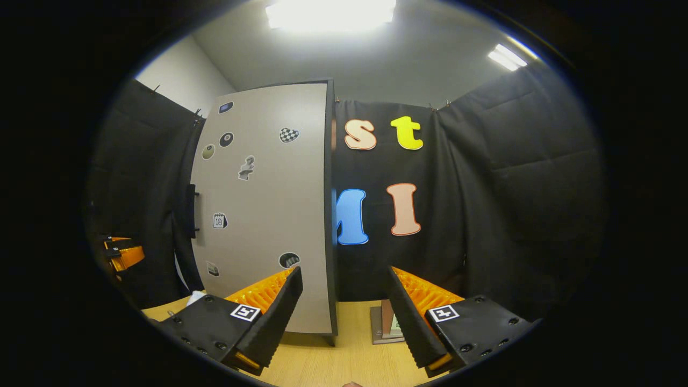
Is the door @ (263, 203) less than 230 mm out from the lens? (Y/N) N
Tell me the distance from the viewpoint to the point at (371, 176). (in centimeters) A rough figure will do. Roughly 88 cm from the viewpoint.
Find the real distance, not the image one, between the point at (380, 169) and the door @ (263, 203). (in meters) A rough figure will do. 0.69 m
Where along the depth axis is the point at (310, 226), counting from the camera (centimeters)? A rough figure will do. It's about 32 cm away.
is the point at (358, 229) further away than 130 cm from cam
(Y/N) N
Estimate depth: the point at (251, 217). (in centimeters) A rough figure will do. 32 cm or so.
